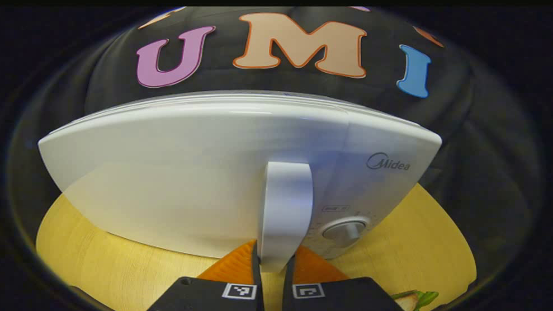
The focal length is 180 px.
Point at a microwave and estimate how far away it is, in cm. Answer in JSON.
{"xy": [184, 166], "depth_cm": 10.2}
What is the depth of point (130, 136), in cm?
8.6
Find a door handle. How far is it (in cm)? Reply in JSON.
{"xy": [284, 211], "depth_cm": 8.5}
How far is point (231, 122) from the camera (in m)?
0.083
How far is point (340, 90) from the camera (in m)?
0.416
